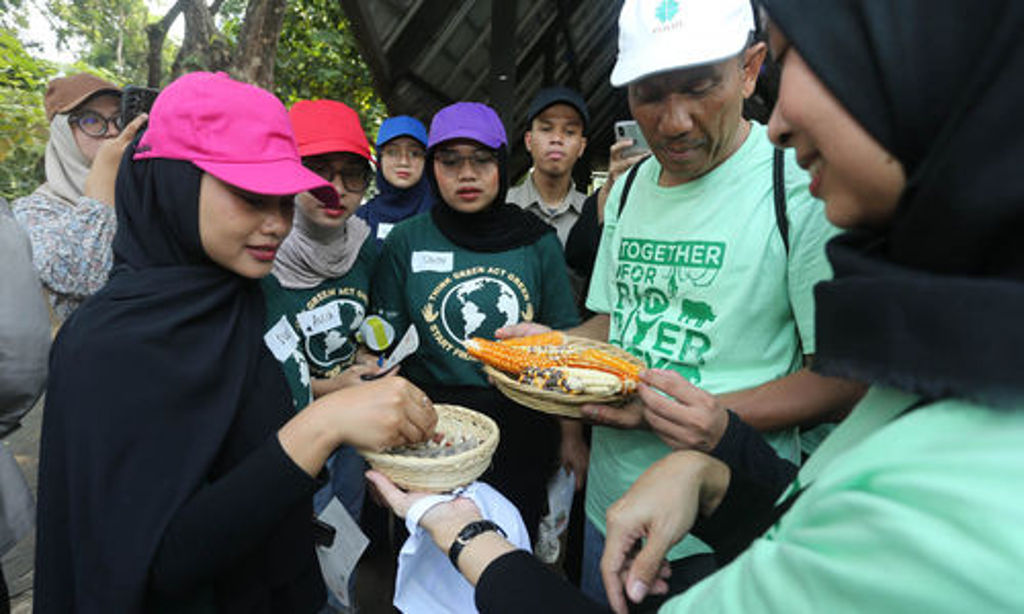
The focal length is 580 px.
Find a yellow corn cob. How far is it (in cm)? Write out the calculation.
Position in the image: (574, 381)
Edges: (519, 377), (633, 385)
Size in pixels = √((633 − 519)² + (385 − 377)²) = 114 px
Physical size ≈ 15.8 cm
Distance = focal length × physical size / size in pixels = 580 × 15.8 / 114 = 80.4 cm
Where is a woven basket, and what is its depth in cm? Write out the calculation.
Position in the image: (553, 396)
Edges: (502, 393), (644, 365)
Size in pixels = √((644 − 502)² + (393 − 365)²) = 145 px
Physical size ≈ 20.3 cm
Distance = focal length × physical size / size in pixels = 580 × 20.3 / 145 = 81.2 cm
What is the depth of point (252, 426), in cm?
72.3
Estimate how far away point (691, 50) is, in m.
0.716
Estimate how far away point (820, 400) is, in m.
0.688
